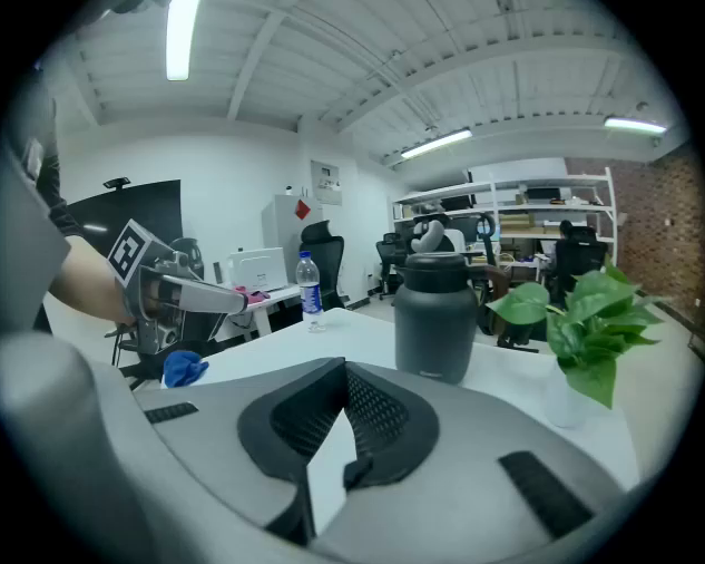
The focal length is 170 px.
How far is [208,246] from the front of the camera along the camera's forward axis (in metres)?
1.347

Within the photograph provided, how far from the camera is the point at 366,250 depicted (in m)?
2.609

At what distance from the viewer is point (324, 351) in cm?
38.2

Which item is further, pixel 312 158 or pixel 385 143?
pixel 385 143

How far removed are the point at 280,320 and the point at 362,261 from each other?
1699mm

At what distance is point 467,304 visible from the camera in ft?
0.666

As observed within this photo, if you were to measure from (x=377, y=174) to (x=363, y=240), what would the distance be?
134.2 cm

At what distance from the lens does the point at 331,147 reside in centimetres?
192.3

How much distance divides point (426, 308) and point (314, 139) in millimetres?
2531

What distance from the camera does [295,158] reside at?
1778mm

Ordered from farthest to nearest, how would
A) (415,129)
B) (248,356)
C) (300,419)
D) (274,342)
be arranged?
1. (415,129)
2. (274,342)
3. (248,356)
4. (300,419)

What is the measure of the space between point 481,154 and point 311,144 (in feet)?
9.952

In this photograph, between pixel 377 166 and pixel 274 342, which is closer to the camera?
pixel 274 342

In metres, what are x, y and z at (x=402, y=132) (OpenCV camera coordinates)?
(0.904, -2.644, 2.286)

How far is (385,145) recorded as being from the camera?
2.731 metres

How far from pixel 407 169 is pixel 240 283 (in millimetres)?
4020

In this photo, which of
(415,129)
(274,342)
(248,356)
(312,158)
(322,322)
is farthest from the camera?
(415,129)

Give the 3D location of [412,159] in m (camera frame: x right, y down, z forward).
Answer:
(1.393, -2.782, 3.194)

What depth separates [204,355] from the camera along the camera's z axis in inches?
30.64

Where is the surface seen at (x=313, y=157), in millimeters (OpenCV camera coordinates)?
(-496, -1587, 1804)

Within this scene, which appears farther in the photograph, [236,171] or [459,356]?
[236,171]

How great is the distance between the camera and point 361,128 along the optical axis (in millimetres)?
2161

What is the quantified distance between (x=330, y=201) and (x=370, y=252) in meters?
1.036
